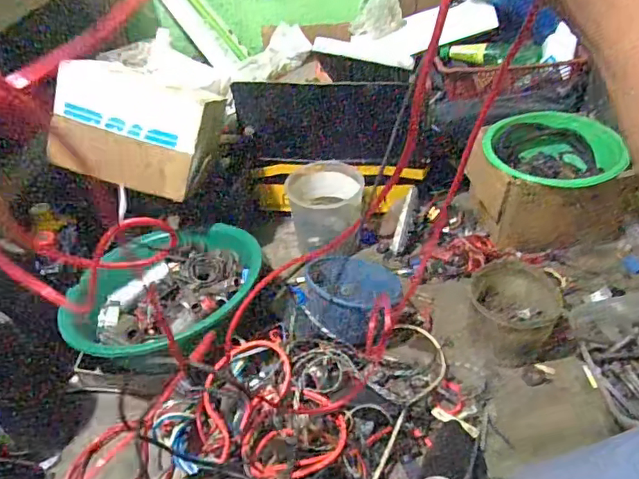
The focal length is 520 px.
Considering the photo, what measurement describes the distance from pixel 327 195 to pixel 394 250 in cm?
20.0

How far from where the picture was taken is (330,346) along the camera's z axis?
89.0cm

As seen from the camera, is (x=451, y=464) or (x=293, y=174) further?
(x=293, y=174)

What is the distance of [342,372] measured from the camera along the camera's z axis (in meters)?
0.851

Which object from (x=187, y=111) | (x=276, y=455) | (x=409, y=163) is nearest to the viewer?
(x=276, y=455)

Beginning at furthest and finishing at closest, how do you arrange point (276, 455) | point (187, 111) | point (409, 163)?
1. point (409, 163)
2. point (187, 111)
3. point (276, 455)

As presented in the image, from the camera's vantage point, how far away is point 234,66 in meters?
1.220

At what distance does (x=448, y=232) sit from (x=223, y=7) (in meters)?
0.826

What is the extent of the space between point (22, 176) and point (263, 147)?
1.559ft

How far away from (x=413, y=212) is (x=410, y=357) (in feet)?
1.109

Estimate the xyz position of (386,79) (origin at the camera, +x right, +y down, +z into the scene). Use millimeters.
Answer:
(144, -342, 1112)

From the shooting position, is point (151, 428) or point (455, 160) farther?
point (455, 160)

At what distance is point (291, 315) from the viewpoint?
943 millimetres

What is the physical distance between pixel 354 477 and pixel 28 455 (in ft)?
1.644

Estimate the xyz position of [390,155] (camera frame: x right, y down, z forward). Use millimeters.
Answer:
(157, -185, 1143)

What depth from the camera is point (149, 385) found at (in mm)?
838

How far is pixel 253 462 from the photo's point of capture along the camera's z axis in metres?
0.760

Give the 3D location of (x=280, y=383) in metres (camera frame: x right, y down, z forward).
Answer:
(-0.061, 0.227, 0.820)

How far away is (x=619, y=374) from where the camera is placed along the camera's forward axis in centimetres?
83.6

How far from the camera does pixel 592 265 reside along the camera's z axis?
97.7 centimetres

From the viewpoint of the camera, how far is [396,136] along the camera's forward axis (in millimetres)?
1131

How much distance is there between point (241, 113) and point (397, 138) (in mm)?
344

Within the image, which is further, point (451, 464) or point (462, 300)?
point (462, 300)
